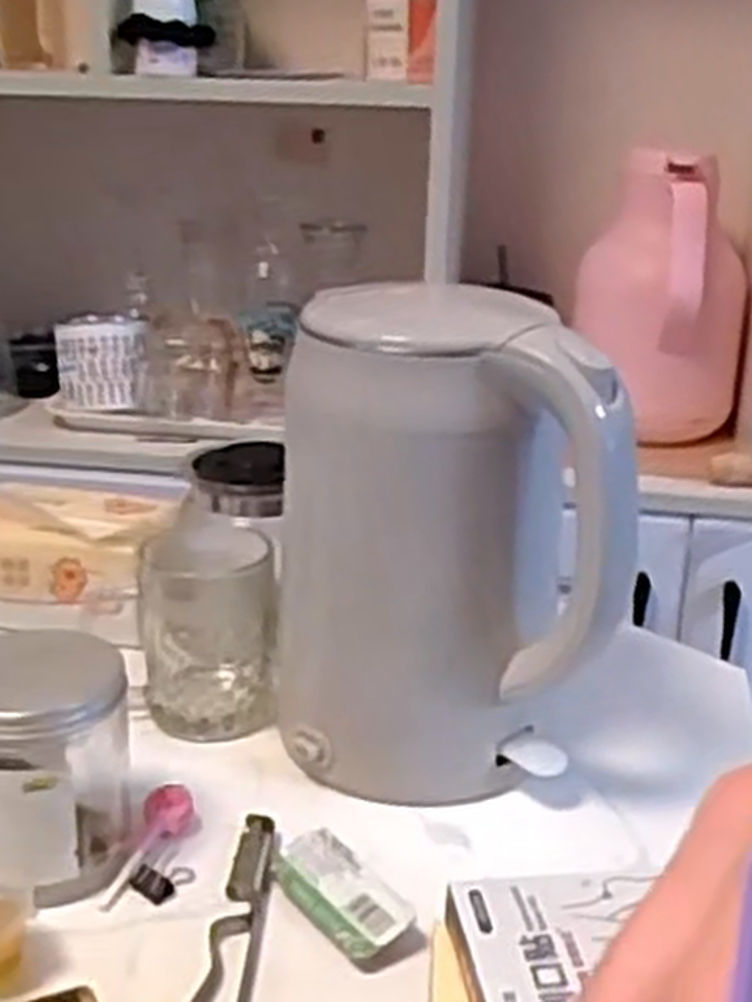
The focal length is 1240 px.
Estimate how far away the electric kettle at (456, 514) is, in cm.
64.3
